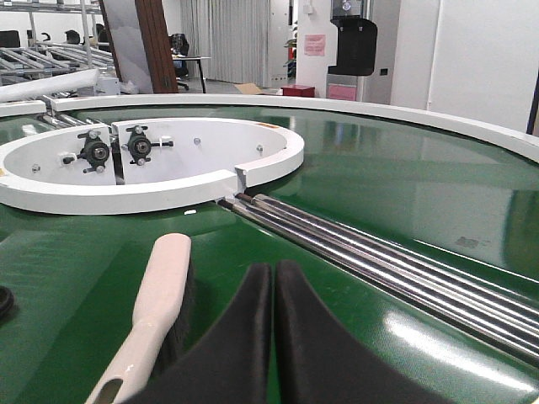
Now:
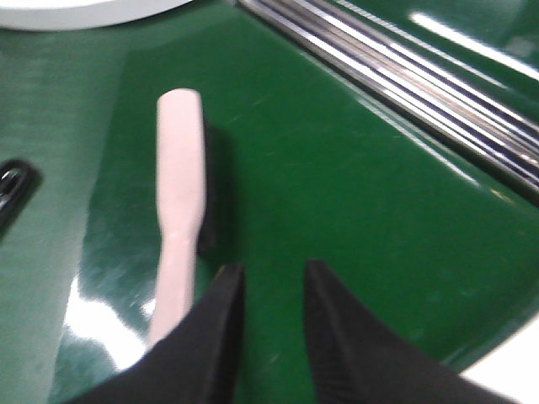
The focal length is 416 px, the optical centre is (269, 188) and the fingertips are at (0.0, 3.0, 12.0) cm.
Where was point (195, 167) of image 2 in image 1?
[177, 280]
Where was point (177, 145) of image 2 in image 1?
[164, 265]
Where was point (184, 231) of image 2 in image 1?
[156, 319]
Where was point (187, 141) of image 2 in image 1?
[174, 263]
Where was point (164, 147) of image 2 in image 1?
[152, 267]
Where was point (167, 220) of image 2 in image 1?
[140, 312]
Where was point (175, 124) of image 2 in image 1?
[167, 253]
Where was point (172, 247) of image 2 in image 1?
[140, 328]
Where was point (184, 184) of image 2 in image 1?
[163, 289]
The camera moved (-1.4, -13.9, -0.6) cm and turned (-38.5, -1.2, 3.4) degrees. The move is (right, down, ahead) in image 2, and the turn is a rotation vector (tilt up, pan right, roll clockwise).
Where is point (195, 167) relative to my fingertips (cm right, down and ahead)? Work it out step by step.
In image 1: (177, 280)
Lens distortion: small
Corrected for the turn = (177, 280) rotated by (38.5, 1.2, -3.4) degrees = (176, -9)
Shift in y = -9 − 167 = -176 px
Pixels from centre = -9 − 188 = -197 px
Depth = (focal length × move down − pixels from centre × move ahead) ÷ shift = (416 × (-13.9) − (-197) × (-0.6)) ÷ (-176) = (-5782.4 − 118.2) ÷ (-176) = -5900.6 ÷ (-176) = 33.5 cm
Right of the camera = (x − centre x) × depth ÷ focal length = (195 − 269) × 33.5 ÷ 416 = -6.0 cm
Down from the camera = (y − centre y) × depth ÷ focal length = (167 − 188) × 33.5 ÷ 416 = -1.7 cm
Offset = (right, down, depth) − fingertips = (-6.0, -1.7, 33.5) − (0.0, 3.0, 12.0) = (-6.0, -4.7, 21.5) cm
Between the fingers? no
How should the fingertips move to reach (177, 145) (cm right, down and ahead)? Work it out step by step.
In image 1: (164, 265)
Lens distortion: small
Corrected for the turn = (164, 265) rotated by (38.5, 1.2, -3.4) degrees = (159, -26)
Shift in y = -26 − 145 = -171 px
Pixels from centre = -26 − 188 = -214 px
Depth = (focal length × move down − pixels from centre × move ahead) ÷ shift = (416 × (-13.9) − (-214) × (-0.6)) ÷ (-171) = (-5782.4 − 128.4) ÷ (-171) = -5910.8 ÷ (-171) = 34.6 cm
Right of the camera = (x − centre x) × depth ÷ focal length = (177 − 269) × 34.6 ÷ 416 = -7.7 cm
Down from the camera = (y − centre y) × depth ÷ focal length = (145 − 188) × 34.6 ÷ 416 = -3.6 cm
Offset = (right, down, depth) − fingertips = (-7.7, -3.6, 34.6) − (0.0, 3.0, 12.0) = (-7.7, -6.6, 22.6) cm
Between the fingers? no
